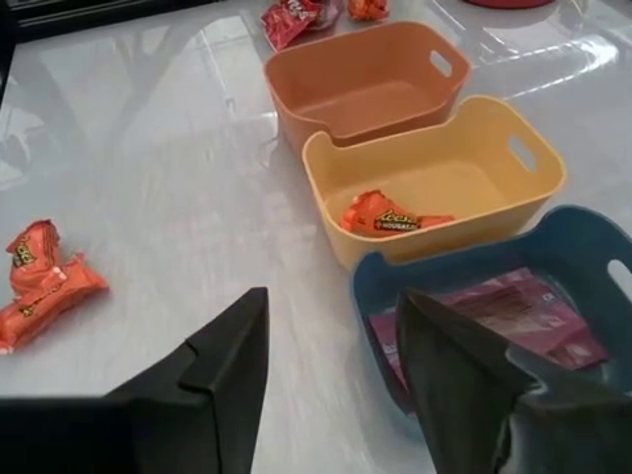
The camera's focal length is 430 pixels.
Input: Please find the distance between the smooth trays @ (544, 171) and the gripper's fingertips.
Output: 23.2 cm
